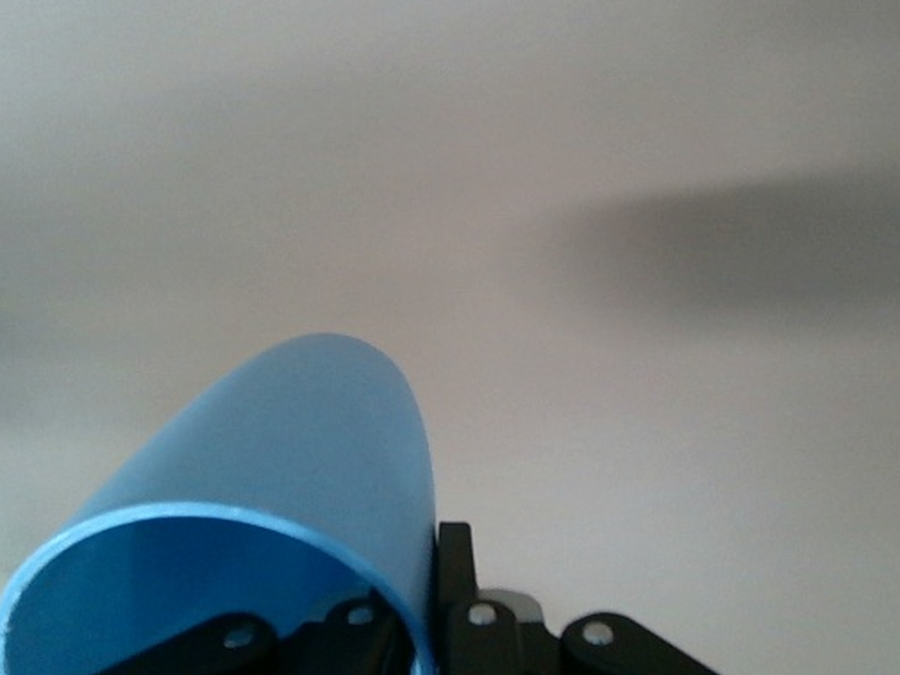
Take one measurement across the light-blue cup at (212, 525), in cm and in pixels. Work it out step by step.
Actual size ≈ 6.7 cm
Opposite edges: (75, 517), (433, 538)
Size in the image = √((433 - 75)² + (538 - 517)²) = 359 px
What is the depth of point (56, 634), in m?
0.13
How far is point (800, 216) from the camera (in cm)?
30.2
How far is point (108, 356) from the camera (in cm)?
53.3
